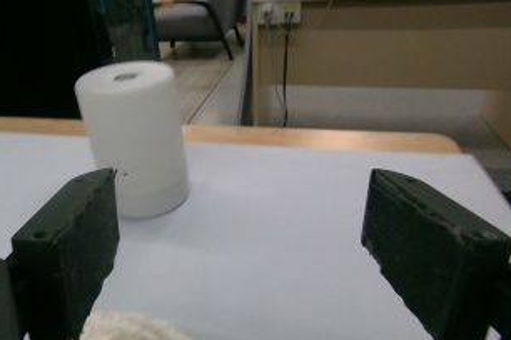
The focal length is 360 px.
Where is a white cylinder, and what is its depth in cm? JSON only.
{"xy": [127, 95], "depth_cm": 27.2}
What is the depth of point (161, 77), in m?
0.29
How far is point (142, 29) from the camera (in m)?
1.89
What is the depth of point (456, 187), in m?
0.33
